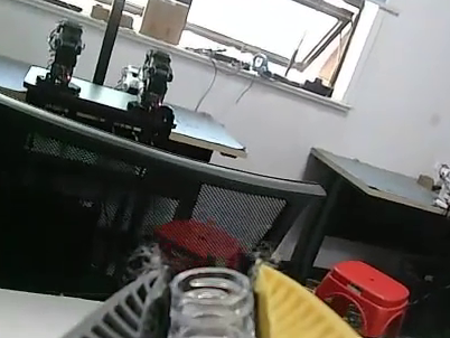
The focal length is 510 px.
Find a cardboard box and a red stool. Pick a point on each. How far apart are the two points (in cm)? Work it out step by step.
Cardboard box: at (166, 15), depth ≈ 213.3 cm
Red stool: at (367, 299), depth ≈ 182.2 cm
Offset in the image plane ≈ 133.7 cm
Depth offset = 213.3 - 182.2 = 31.1 cm
Total distance = √(offset in the image plane² + depth offset²) = √(133.7² + 31.1²) = 137.3 cm
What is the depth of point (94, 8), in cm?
205.6
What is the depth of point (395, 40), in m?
2.43
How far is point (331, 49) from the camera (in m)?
2.41
